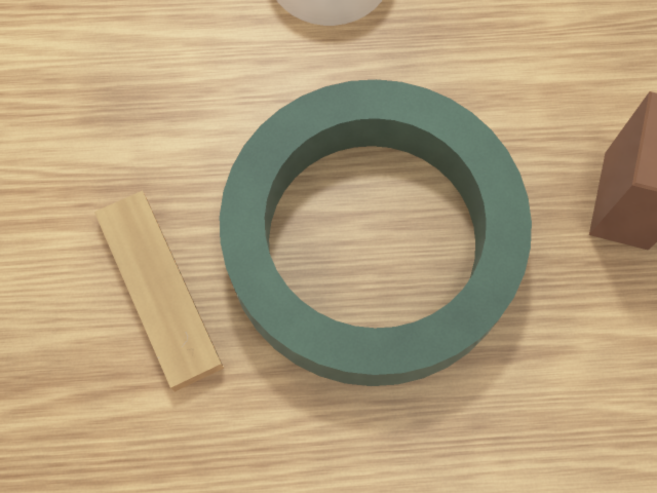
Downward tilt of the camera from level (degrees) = 72
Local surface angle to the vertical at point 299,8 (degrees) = 0
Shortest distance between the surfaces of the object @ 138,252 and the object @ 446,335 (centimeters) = 1.5
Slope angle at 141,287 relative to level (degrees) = 0
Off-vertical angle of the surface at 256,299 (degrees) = 90
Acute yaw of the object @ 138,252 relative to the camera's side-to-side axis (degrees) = 64
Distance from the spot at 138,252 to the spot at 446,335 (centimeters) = 11.3
